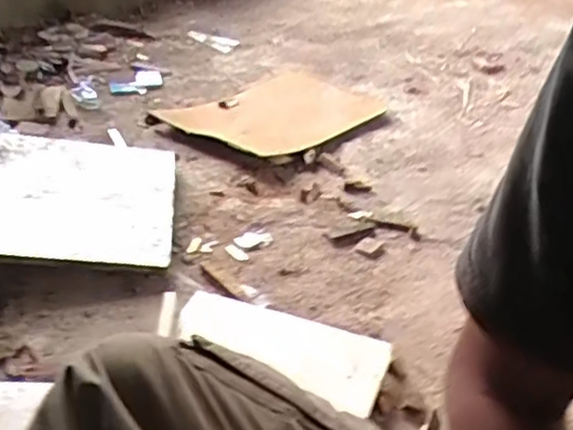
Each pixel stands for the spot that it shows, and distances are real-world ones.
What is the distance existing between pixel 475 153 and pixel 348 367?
2.932 feet

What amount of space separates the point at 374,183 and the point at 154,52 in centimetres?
91.3

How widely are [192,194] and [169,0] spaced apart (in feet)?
3.538

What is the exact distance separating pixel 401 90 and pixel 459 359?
1.771m

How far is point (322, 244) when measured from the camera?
1381 millimetres

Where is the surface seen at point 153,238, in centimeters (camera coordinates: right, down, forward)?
(-23.8, 4.2, 124.5)

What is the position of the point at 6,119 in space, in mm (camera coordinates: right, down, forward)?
(-675, -229, 1671)

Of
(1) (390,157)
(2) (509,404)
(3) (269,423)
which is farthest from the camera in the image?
(1) (390,157)

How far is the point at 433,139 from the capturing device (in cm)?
181.6

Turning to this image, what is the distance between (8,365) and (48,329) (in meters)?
0.077

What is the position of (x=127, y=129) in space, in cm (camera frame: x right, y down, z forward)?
(-39.5, -21.3, 172.7)

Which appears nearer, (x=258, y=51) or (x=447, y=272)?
(x=447, y=272)

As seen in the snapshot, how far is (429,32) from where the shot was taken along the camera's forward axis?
2652 millimetres

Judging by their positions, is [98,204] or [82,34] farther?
[82,34]

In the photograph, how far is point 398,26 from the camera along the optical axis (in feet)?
8.901

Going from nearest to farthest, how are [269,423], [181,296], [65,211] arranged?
[269,423]
[181,296]
[65,211]

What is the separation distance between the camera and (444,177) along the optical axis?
164.1 cm

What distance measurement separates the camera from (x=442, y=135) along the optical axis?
1.846 metres

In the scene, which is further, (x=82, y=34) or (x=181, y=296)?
(x=82, y=34)

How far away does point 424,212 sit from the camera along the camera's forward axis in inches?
59.61

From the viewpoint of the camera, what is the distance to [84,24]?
88.41 inches

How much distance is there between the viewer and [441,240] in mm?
1411

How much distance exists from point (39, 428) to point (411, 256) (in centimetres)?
95.4
